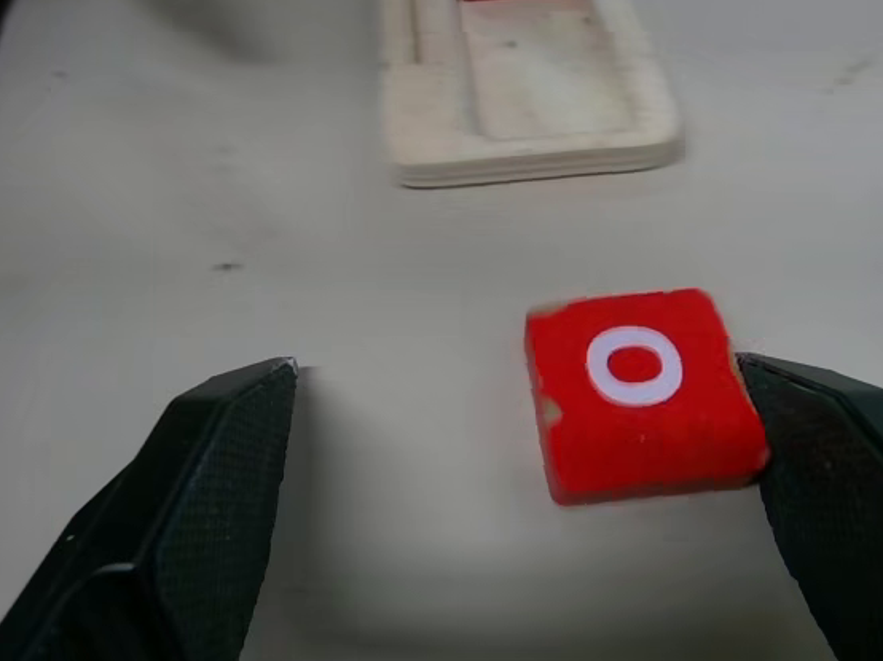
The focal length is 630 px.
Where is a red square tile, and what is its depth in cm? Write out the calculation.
Pixel: (644, 408)
Endpoints: (537, 411), (739, 381)
Apparent size = √((739 - 537)² + (411 - 381)²) = 204 px
True size ≈ 2.9 cm
Depth = focal length × true size / apparent size = 630 × 2.9 / 204 = 9.0 cm
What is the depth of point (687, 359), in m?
0.09
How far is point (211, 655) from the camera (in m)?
0.07
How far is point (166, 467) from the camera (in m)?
0.07
